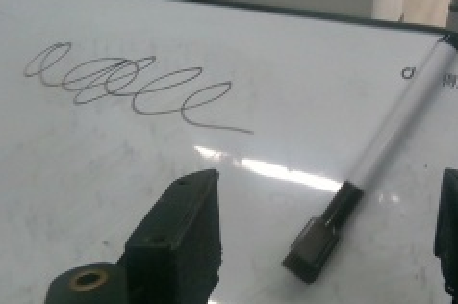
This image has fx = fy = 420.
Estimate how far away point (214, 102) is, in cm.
21.2
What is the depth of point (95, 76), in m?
0.237
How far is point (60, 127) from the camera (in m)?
0.238
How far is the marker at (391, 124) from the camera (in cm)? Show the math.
Actual span ≈ 12.5 cm
Opposite edges: (296, 273), (449, 35)
Apparent span = √((449 - 296)² + (273 - 35)²) = 283 px
Depth = focal length × actual span / apparent span = 420 × 12.5 / 283 = 18.6 cm
